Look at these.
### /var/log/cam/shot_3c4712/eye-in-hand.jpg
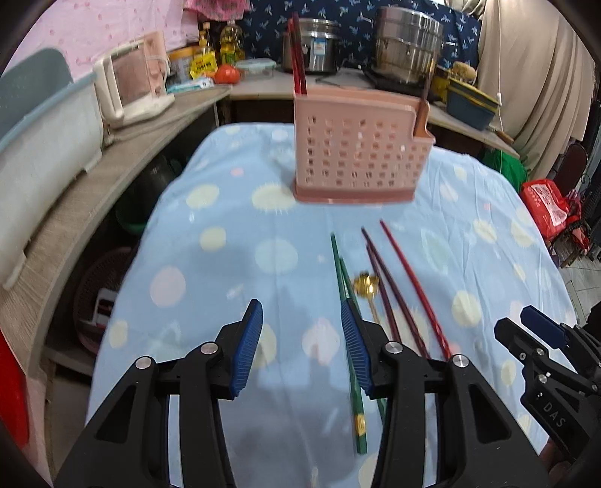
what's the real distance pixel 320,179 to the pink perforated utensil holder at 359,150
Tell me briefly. Close to 6.3 centimeters.
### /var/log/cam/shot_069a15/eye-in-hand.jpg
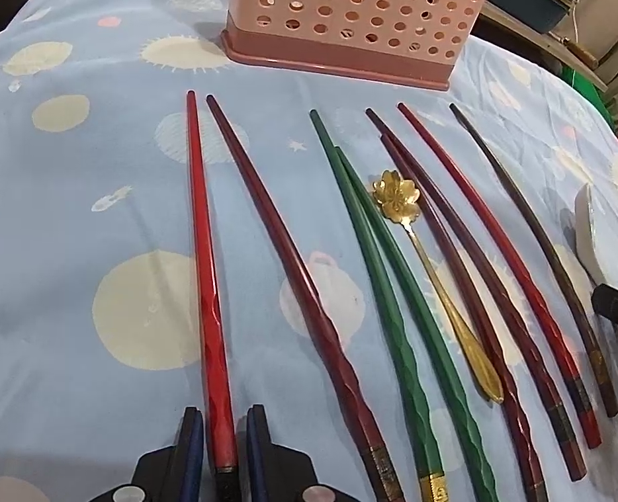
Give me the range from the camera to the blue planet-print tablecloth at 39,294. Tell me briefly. About 12.3 centimeters from the camera.
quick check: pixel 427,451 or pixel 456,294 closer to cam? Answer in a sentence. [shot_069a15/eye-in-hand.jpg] Pixel 427,451 is nearer the lens.
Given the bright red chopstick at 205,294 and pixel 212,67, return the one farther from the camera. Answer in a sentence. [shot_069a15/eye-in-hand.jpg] That would be pixel 212,67.
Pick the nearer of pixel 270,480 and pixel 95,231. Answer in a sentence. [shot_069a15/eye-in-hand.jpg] Pixel 270,480 is in front.
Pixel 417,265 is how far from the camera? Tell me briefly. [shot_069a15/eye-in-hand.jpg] About 18.5 centimeters.
